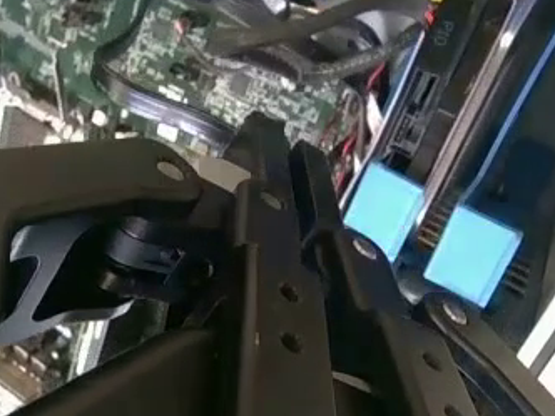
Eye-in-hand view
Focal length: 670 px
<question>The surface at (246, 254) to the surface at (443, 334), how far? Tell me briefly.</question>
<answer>Best guess: 38 millimeters.</answer>
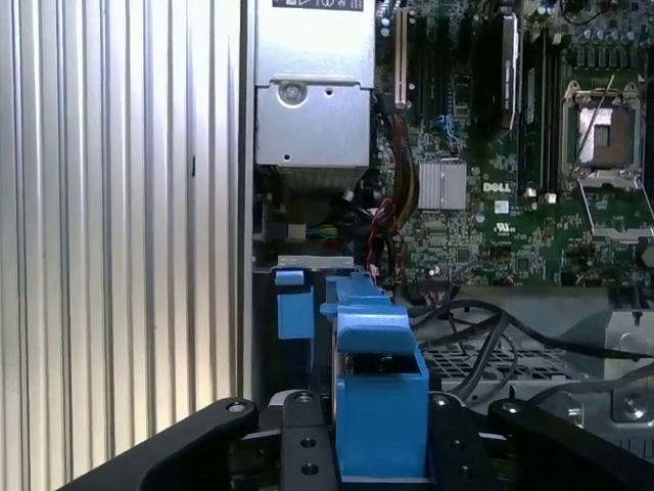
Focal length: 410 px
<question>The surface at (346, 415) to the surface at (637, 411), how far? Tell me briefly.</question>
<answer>Best guess: 318 millimeters.</answer>
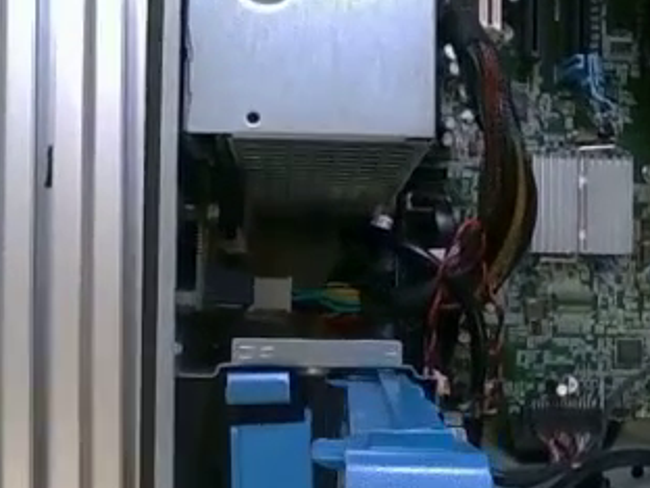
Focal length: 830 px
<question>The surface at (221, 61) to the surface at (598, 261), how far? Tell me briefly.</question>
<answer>Best guess: 208 millimeters.</answer>
